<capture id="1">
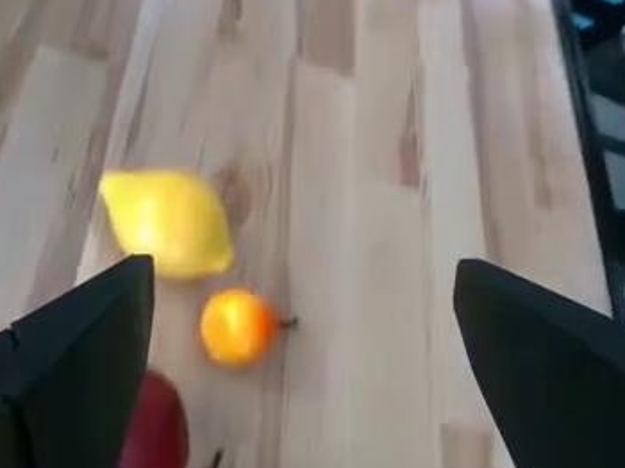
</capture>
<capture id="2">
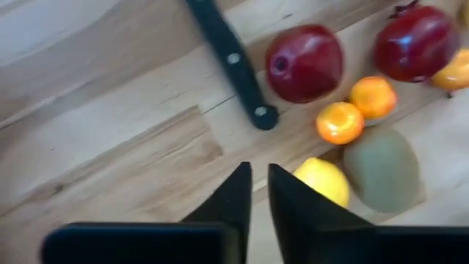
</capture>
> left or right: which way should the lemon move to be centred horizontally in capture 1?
Right
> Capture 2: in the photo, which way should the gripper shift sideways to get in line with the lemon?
Right
